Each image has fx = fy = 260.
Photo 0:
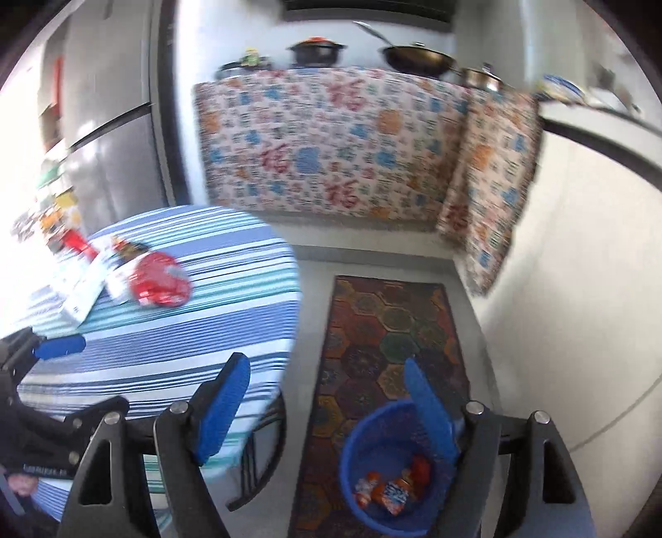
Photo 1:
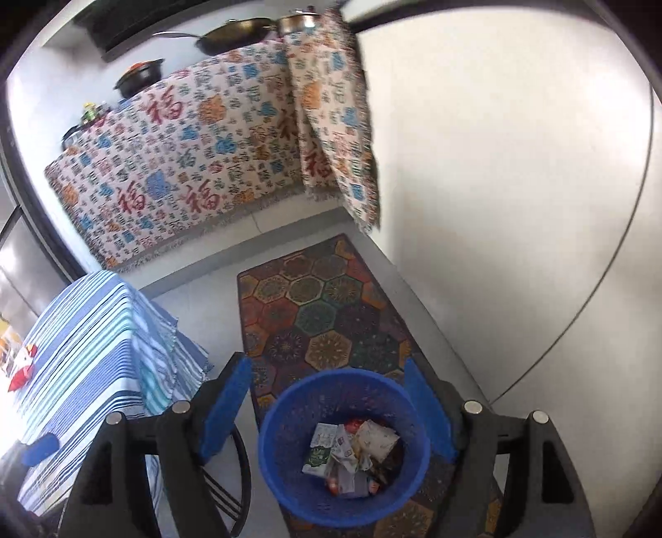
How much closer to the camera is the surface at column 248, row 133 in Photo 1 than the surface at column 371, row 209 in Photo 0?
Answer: 8.5 inches.
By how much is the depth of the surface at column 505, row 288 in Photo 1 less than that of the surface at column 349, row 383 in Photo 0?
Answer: 14.6 inches.
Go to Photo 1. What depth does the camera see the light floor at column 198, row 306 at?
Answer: 35.8 inches.
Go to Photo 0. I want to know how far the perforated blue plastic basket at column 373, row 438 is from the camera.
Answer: 17.5 inches.
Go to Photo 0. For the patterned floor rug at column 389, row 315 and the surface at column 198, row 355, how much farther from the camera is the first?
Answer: 26.3 inches.
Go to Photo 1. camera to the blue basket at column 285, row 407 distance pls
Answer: 14.3 inches.
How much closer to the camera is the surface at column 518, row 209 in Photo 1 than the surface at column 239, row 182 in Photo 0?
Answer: 24.9 inches.
